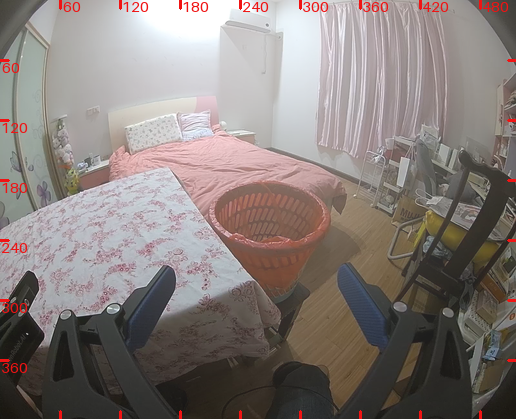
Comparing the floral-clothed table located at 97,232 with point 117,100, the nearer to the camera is the floral-clothed table located at 97,232.
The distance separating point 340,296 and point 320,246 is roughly 0.45 m.
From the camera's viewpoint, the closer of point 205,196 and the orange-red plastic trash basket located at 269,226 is the orange-red plastic trash basket located at 269,226.
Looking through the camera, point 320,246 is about 1.41 m away.
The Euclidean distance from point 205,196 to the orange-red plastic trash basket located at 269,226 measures 0.50 m.
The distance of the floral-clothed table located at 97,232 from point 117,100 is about 2.34 m.
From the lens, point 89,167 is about 1.64 m away.
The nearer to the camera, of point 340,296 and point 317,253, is point 340,296.
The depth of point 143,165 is 1.49 m.
